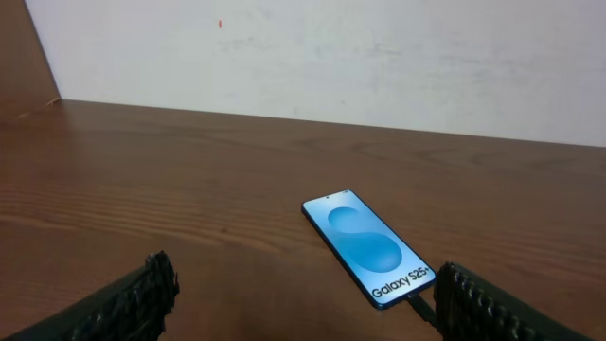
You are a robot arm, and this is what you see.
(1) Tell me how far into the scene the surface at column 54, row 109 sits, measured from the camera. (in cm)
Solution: Approximately 59.6 centimeters.
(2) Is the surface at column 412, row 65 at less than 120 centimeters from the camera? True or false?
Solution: True
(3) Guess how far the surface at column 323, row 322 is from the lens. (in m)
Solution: Maybe 0.259 meters.
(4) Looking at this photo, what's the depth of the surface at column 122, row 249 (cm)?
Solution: Its depth is about 31.1 centimeters.
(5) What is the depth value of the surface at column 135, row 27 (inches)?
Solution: Estimated at 21.7 inches.
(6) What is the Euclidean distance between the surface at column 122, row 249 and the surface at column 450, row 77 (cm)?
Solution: Best guess: 57.2 centimeters.
